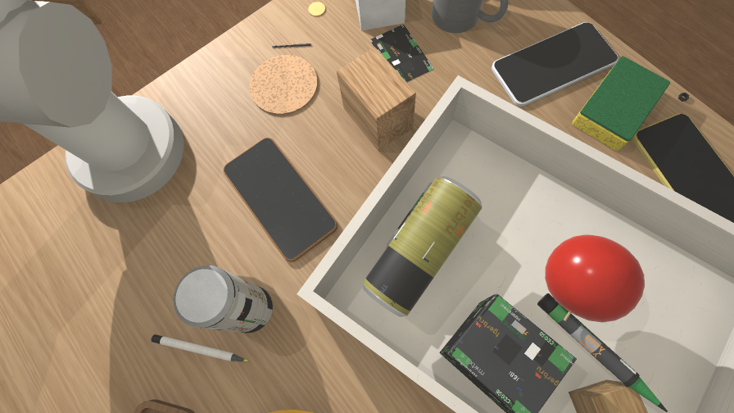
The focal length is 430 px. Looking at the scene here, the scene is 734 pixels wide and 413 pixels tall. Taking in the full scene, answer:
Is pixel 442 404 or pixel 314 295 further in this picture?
pixel 442 404

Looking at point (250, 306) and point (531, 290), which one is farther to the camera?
point (531, 290)

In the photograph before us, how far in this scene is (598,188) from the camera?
483mm

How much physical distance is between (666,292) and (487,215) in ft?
0.68

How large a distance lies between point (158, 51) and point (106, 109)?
1.36 metres

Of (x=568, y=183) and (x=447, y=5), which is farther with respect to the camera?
(x=447, y=5)

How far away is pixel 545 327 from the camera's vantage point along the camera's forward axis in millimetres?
464

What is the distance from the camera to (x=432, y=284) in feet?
1.59

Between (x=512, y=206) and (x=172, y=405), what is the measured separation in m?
0.44

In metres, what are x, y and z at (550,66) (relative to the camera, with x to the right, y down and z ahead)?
(0.241, -0.183, 0.561)

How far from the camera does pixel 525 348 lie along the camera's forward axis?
38.2 centimetres

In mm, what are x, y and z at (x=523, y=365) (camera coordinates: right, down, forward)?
(138, 141, 377)

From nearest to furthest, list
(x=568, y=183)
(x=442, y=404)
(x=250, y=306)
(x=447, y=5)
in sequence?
(x=250, y=306)
(x=442, y=404)
(x=568, y=183)
(x=447, y=5)

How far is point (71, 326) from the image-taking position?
0.50m

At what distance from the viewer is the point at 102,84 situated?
419mm

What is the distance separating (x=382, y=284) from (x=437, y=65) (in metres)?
0.34

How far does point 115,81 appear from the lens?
5.183ft

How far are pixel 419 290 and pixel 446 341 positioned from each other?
10.7cm

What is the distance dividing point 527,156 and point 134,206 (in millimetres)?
492

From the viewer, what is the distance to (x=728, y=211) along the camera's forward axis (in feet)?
1.60

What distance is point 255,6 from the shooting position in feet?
5.43

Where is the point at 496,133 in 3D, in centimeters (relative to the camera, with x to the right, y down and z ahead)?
(15.6, -8.8, 51.8)

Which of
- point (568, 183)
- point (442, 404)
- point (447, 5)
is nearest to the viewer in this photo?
point (442, 404)
